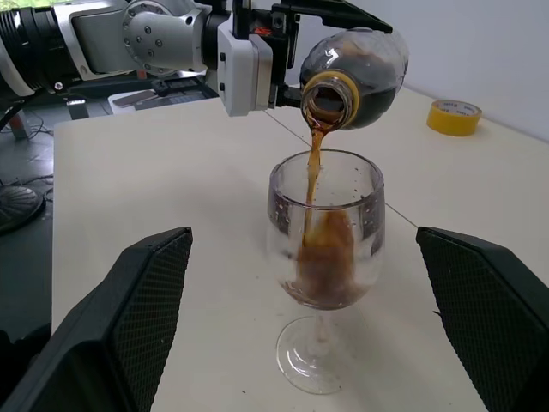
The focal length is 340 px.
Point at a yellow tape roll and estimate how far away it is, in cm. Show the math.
Position in the image: (455, 116)
Edges: (429, 113), (477, 123)
Size in the image = √((477 - 429)² + (123 - 113)²) = 49 px
Physical size ≈ 7.7 cm
Distance = focal length · physical size / size in the image = 340 · 7.7 / 49 = 53.4 cm
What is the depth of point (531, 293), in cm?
6.3
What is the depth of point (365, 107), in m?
0.201
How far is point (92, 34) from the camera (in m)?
0.255
